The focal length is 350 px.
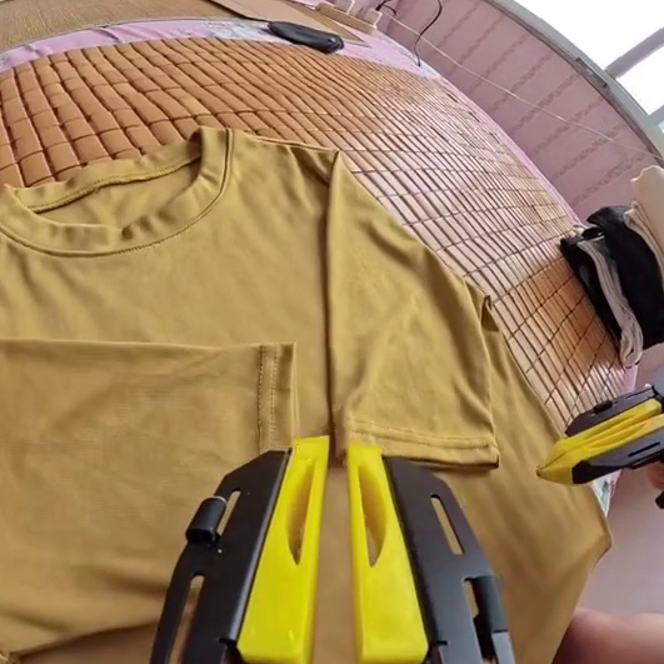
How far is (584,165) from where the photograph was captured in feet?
3.98

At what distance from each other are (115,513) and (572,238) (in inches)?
31.83

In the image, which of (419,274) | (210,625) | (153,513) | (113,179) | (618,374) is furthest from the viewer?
(618,374)

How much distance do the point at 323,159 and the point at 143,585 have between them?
1.244 ft

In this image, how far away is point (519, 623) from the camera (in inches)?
7.53

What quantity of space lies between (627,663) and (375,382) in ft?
1.52

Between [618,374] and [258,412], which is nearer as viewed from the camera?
[258,412]

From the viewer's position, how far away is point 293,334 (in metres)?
0.24

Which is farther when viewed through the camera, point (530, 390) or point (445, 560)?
point (530, 390)

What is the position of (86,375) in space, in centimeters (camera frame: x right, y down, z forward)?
(-13.7, 1.5, 17.1)

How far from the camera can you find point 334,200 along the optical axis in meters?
0.33

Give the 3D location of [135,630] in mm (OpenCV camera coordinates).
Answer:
(-99, 133, 111)

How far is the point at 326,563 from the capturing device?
0.555ft

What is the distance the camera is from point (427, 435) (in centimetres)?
24.0

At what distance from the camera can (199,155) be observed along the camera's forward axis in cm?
29.4

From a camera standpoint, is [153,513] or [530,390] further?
[530,390]

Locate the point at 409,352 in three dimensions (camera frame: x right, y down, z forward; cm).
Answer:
(6.1, 1.4, 27.5)

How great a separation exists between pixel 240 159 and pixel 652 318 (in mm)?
680

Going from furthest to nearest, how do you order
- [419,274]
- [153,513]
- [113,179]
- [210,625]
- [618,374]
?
1. [618,374]
2. [419,274]
3. [113,179]
4. [153,513]
5. [210,625]

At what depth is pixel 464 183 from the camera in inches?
20.96

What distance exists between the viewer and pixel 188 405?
185mm

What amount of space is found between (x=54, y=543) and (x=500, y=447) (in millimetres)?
321

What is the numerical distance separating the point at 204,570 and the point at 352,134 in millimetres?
501
